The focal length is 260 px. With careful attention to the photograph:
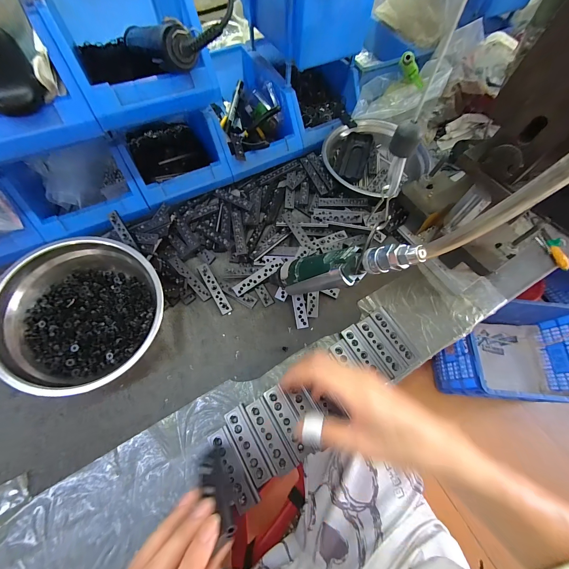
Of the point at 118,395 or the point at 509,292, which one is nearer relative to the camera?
the point at 118,395

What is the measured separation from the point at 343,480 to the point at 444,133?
75.9 centimetres

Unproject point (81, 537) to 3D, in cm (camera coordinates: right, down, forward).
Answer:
(-22.2, 27.6, 28.2)

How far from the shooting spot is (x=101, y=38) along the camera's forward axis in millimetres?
405

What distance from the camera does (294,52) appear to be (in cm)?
41.1

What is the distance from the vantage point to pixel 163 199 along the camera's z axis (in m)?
0.436

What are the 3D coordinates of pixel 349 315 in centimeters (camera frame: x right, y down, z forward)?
(10.3, 5.0, 41.0)

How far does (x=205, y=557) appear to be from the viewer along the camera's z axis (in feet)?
0.604

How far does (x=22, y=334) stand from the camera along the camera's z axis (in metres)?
0.329

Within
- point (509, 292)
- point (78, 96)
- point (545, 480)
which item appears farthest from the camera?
point (545, 480)

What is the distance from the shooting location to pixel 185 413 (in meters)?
0.338

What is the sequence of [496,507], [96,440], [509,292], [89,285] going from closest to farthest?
[496,507] → [96,440] → [89,285] → [509,292]

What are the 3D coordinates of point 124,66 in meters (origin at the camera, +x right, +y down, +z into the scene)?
(-0.249, -0.339, 0.401)

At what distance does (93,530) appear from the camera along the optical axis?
284 millimetres

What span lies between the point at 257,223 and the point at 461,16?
0.637 metres

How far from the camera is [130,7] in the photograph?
15.54 inches

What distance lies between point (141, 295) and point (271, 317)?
193mm

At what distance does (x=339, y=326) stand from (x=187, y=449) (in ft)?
0.859

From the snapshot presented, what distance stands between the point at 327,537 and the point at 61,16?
0.877 meters

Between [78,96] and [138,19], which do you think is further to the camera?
[138,19]

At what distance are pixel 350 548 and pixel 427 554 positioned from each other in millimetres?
107

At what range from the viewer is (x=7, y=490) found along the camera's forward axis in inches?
11.59
